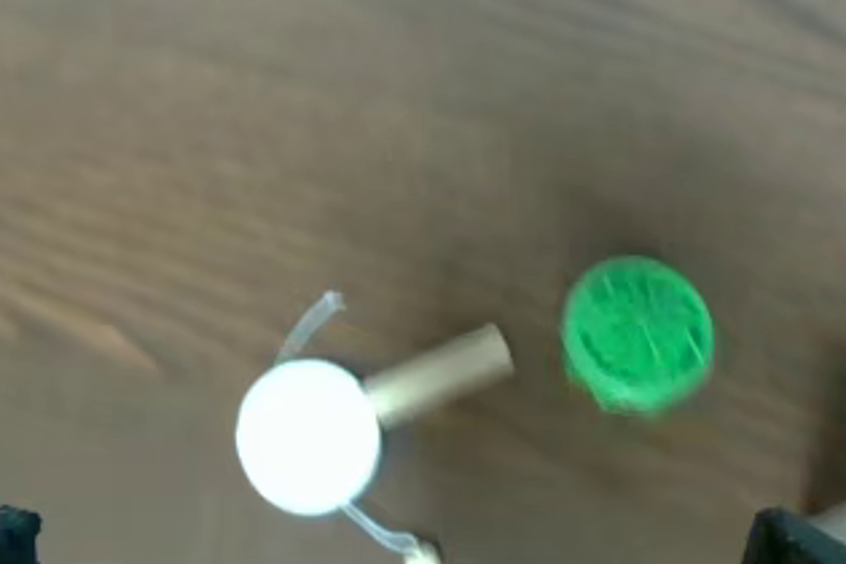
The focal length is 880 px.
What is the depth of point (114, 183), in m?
0.37
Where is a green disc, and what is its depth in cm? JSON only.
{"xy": [635, 318], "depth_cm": 30.8}
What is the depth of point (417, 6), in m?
0.40
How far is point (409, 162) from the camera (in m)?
0.37
